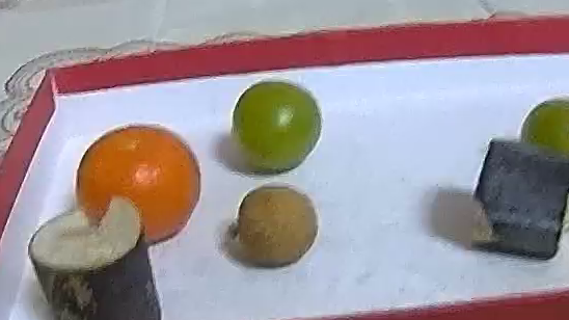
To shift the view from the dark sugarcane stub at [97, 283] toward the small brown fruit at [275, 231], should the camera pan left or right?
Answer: Right
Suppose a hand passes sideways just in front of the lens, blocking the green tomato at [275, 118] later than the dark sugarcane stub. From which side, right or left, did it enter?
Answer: Left
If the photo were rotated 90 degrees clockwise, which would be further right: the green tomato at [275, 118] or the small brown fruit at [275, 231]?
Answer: The green tomato
